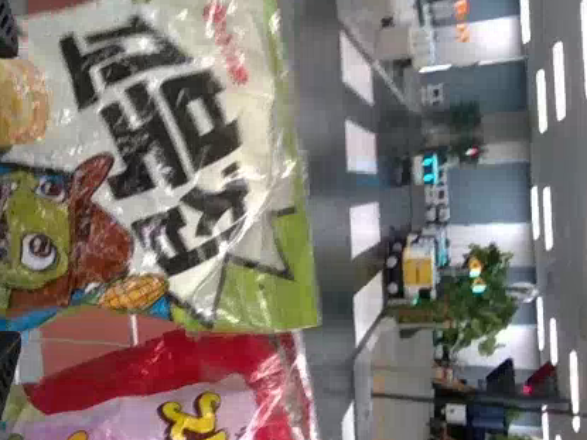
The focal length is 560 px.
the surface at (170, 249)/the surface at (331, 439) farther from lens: The surface at (331, 439).
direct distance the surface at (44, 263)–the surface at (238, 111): 10cm.
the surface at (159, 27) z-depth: 22cm.
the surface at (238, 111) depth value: 22cm.
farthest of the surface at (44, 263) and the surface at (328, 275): The surface at (328, 275).
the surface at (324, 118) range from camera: 495cm.
